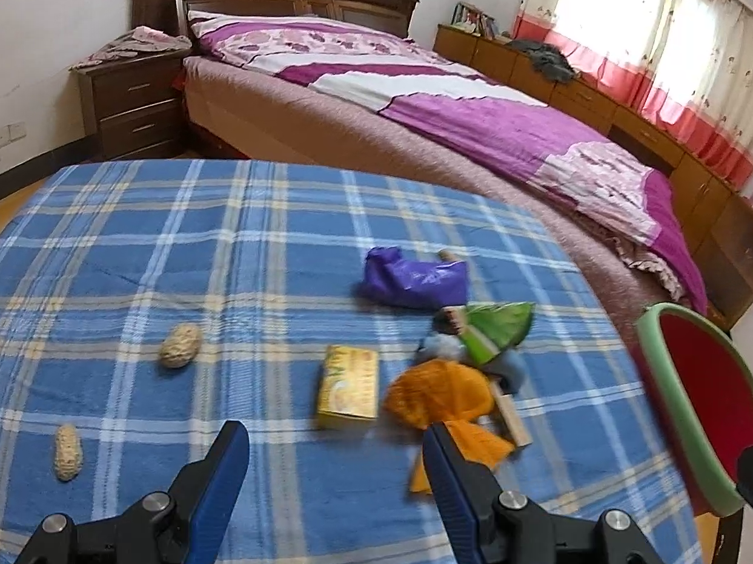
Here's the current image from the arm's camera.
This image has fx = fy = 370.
If an outpainting tool extended the scene outward past the orange wrapper near (x=436, y=402), away from the peanuts near (x=180, y=345), which border would grow, left or right?
(A) left
(B) right
B
Counting pixel columns from the left edge, does the purple wrapper near (x=415, y=278) sit in a lower-numbered column than the peanuts near (x=180, y=345)?
(A) no
(B) yes
A
If the wood block near (x=513, y=420) swapped spots with whatever lies at the centre of the frame, would the wood block near (x=513, y=420) head right or left?
(A) right
(B) left
B
Is the right half of the image free of the green wrapper near (x=498, y=327)?
(A) no
(B) yes
A
